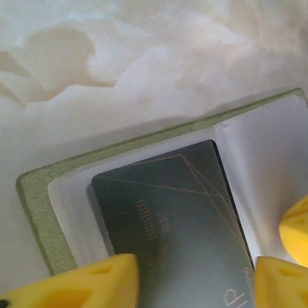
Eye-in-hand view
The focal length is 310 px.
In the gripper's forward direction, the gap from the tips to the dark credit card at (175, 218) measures 40 mm.
